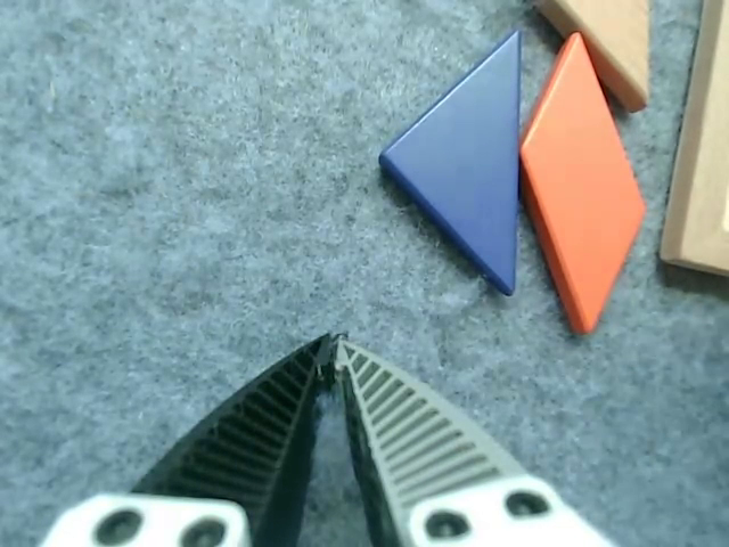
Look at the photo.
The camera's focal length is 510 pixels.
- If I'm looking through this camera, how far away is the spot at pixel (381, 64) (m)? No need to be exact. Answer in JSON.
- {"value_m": 0.13}
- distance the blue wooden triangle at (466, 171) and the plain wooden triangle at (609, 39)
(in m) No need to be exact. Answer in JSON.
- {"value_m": 0.05}
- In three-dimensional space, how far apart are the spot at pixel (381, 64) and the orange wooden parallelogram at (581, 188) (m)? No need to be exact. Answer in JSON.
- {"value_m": 0.06}
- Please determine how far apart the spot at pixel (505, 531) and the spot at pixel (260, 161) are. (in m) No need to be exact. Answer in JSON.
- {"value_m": 0.10}
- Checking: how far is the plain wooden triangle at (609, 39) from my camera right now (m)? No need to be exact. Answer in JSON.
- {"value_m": 0.13}
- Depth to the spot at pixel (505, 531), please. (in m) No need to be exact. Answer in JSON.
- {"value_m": 0.07}
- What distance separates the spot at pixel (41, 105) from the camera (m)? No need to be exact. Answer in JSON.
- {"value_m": 0.13}
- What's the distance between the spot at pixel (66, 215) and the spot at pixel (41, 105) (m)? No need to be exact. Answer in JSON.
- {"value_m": 0.03}
